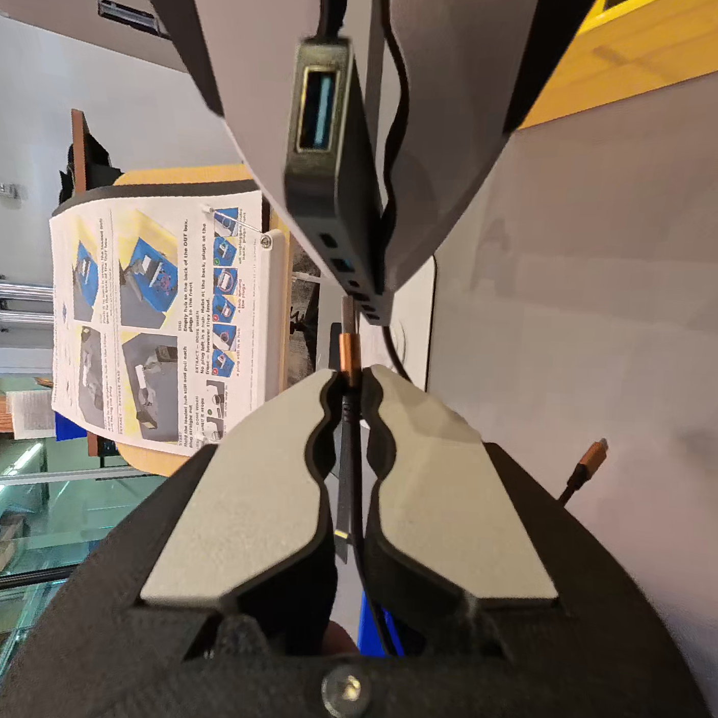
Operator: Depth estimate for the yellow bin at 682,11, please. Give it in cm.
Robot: about 18.5 cm
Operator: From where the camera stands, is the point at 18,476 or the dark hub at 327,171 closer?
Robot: the dark hub at 327,171
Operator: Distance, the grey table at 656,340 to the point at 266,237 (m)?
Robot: about 0.319 m
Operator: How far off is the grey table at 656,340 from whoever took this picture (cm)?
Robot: about 25.6 cm
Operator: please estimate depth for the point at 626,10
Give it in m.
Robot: about 0.185 m
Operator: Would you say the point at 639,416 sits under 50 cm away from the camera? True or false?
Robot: true
